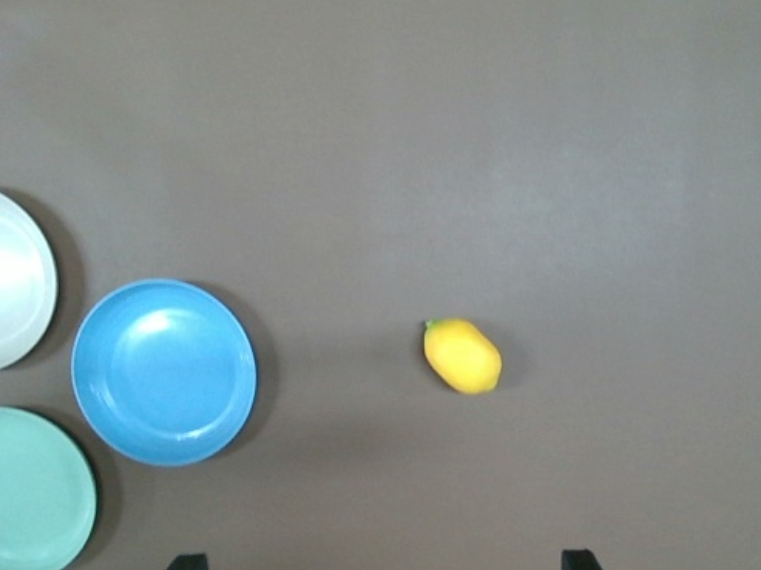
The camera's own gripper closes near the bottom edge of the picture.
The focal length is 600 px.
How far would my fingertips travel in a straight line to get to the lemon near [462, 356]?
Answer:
43.0cm.
